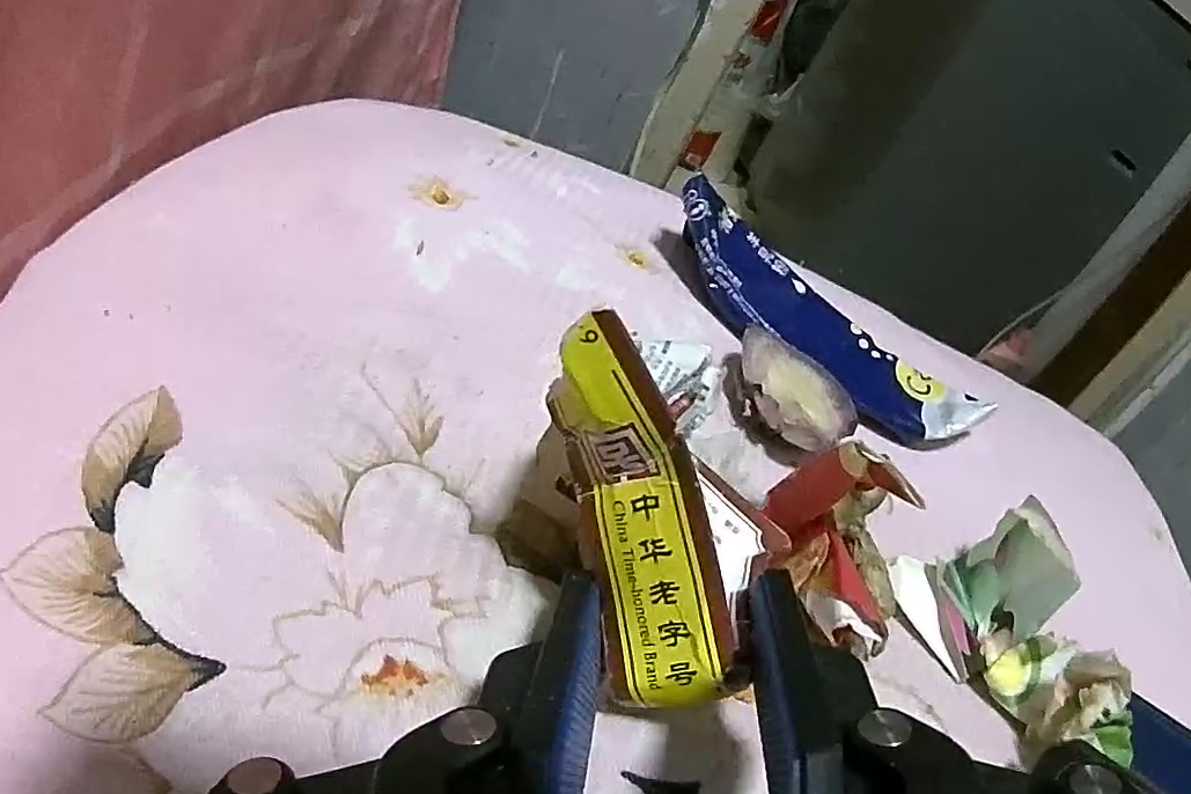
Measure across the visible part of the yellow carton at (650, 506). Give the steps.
Actual span: about 2.0 cm
Edge pixels: (583, 522), (702, 495)
Span in pixels = sqrt((702 - 583)^2 + (522 - 495)^2) = 122 px
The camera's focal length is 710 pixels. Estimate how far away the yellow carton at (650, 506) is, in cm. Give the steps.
Depth = focal length * actual span / span in pixels = 710 * 2.0 / 122 = 11.6 cm
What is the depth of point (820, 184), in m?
1.19
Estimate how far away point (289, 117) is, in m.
0.21
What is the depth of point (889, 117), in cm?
102.6
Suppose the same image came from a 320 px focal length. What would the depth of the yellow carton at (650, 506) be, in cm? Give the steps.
Depth = focal length * actual span / span in pixels = 320 * 2.0 / 122 = 5.2 cm
